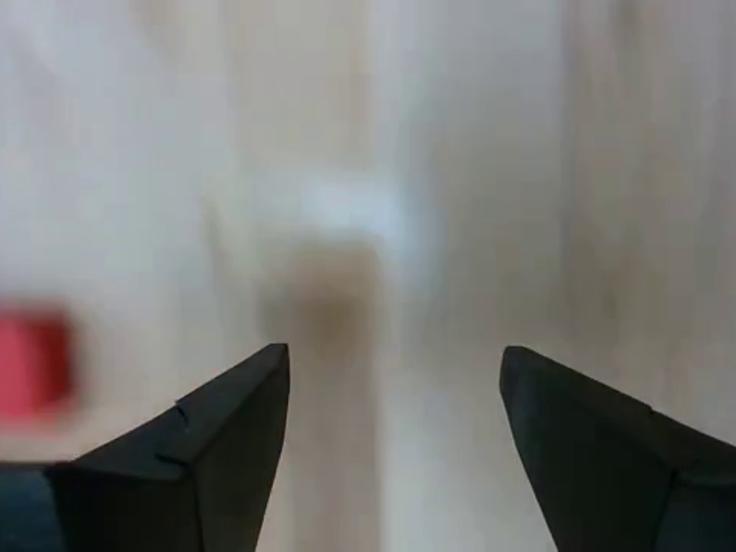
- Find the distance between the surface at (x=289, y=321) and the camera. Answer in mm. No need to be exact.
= 125
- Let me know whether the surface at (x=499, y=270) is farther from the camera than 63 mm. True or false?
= True.
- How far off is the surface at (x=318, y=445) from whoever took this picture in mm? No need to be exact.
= 131
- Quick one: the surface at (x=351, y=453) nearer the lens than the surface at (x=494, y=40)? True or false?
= False.
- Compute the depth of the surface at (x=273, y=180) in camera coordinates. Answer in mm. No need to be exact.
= 118
